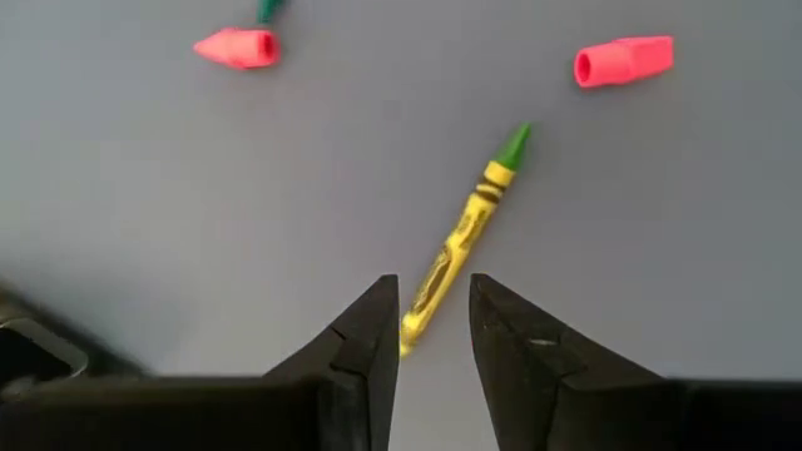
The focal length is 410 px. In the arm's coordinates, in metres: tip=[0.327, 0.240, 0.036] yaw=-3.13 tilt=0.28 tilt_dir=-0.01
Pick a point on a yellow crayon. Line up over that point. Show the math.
Yellow crayon: at (499, 171)
Spot straight below the gripper: (456, 249)
Error right in the picture ≈ 0.011 m
Error up in the picture ≈ 0.027 m
Picture right, in the arm's axes = (cos(yaw), sin(yaw)) = (cos(-3.13), sin(-3.13)) = (-1.000, -0.012)
Picture up, in the arm's axes = (-sin(yaw), cos(yaw)) = (0.012, -1.000)
Move = error right × picture right + error up × picture up = 0.011 × (-1.000, -0.012) + 0.027 × (0.012, -1.000) = (-0.011, -0.027) m
Goal = tip + move = (0.327, 0.240) + (-0.011, -0.027) = (0.316, 0.213) m
Distance to move = √((-0.011)² + (-0.027)²) = 0.029 m
Lined up before the move (within 0.02 m)? 0.029 ≥ 0.02, so no
